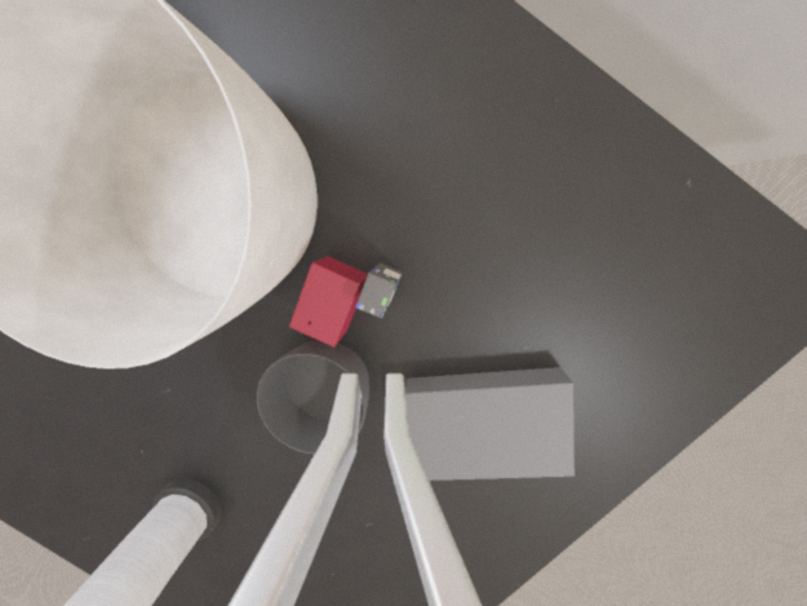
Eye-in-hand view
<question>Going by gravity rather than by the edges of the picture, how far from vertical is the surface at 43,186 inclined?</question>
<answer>Approximately 6°.</answer>
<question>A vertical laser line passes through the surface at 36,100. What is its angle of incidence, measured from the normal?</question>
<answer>Approximately 85°.</answer>
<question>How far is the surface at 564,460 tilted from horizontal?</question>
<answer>Approximately 0°.</answer>
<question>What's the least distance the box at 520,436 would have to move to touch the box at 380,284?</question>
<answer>Approximately 94 mm.</answer>
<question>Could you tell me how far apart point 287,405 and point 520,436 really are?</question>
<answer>Approximately 270 mm.</answer>
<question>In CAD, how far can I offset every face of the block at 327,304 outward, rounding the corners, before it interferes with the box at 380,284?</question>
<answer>Approximately 6 mm.</answer>
